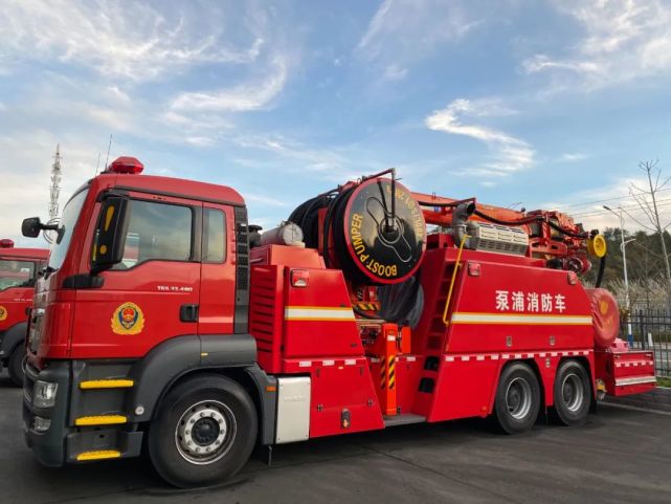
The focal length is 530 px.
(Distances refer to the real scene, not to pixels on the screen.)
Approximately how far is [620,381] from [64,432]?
8107 millimetres

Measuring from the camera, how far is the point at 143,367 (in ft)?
14.9

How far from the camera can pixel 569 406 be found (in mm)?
8195

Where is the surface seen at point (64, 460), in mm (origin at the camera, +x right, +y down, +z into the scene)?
(-2171, 1668, 4258)

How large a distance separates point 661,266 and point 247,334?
117 ft

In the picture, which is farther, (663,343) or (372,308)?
(663,343)

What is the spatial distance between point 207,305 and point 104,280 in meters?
0.93

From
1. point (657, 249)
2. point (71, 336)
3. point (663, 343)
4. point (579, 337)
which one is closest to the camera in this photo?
point (71, 336)

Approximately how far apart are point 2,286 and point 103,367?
7751 millimetres

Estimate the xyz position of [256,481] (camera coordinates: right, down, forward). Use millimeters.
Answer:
(-738, 2154, 4996)

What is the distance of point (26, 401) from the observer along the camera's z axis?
187 inches

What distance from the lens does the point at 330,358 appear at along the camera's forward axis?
18.4 feet

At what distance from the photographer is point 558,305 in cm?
796

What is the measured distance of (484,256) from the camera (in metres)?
7.43

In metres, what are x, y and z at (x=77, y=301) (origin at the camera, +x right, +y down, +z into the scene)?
(-2.15, 0.41, 4.43)

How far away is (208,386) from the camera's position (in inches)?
188

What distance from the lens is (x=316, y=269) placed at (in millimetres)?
5645

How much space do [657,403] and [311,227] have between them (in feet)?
23.4

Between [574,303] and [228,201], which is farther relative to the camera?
[574,303]

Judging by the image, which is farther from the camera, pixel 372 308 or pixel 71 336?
pixel 372 308

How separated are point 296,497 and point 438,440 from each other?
2809mm

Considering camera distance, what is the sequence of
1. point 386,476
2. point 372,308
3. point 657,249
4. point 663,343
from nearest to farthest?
point 386,476
point 372,308
point 663,343
point 657,249

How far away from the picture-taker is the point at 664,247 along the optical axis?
17.3 m
